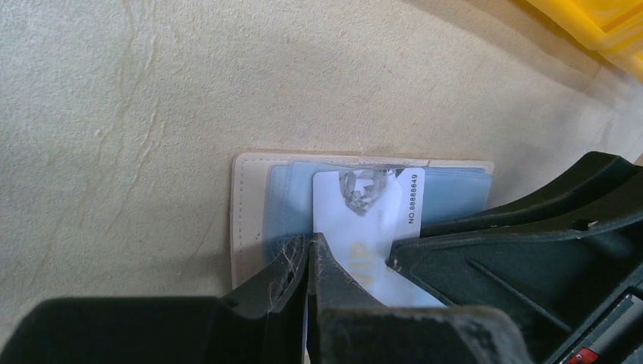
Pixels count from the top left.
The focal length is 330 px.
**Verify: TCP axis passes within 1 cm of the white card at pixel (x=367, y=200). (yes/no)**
No

